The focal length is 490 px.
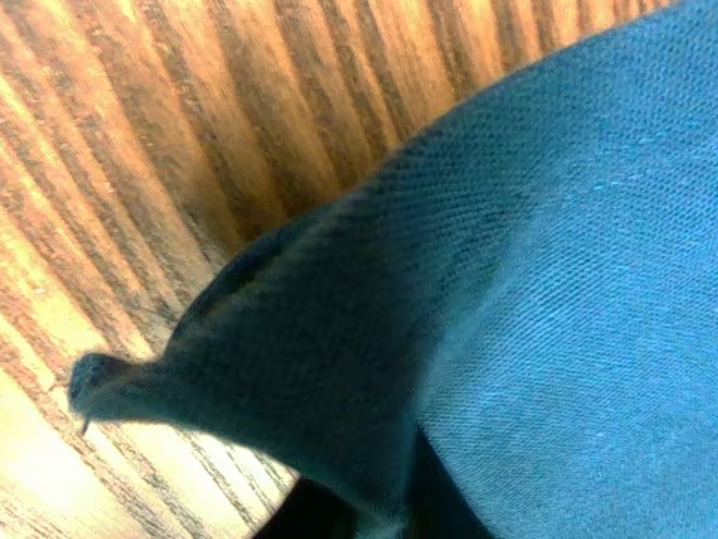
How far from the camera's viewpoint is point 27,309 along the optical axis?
80 millimetres

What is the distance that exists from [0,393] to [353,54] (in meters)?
0.08

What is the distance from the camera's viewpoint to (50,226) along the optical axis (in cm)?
7.2

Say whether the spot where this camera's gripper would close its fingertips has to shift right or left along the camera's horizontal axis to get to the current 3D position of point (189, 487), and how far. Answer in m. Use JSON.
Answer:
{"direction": "left", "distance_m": 0.040}

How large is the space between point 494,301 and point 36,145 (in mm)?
72

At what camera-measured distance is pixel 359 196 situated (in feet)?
0.22

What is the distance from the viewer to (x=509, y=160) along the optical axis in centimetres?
6.9

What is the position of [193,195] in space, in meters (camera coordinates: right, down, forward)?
(-0.024, -0.011, 0.072)

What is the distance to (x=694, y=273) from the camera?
84 millimetres

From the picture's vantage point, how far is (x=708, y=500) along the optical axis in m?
0.13

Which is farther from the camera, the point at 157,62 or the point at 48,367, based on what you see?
the point at 48,367

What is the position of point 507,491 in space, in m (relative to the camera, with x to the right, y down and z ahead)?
(0.035, 0.053, 0.113)

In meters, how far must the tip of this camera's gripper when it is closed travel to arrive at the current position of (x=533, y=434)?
0.04

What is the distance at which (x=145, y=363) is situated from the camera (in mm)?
82

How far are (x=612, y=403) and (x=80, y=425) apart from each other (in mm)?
108

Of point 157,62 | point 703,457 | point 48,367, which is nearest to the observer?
point 157,62

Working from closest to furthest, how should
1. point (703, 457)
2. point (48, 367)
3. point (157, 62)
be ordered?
point (157, 62) < point (48, 367) < point (703, 457)

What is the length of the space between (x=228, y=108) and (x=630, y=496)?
131 millimetres

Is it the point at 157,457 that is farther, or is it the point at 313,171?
the point at 157,457

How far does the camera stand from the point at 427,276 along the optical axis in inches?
2.94

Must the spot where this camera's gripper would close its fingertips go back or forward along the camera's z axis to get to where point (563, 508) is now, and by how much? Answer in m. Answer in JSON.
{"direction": "forward", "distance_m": 0.025}

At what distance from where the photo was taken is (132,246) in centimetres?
7.5

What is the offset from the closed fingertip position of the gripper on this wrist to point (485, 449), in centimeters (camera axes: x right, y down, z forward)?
(2.4, 0.5, 0.9)

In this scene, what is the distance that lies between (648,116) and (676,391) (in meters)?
0.07

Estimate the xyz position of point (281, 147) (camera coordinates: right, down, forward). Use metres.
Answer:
(-0.011, -0.017, 0.069)
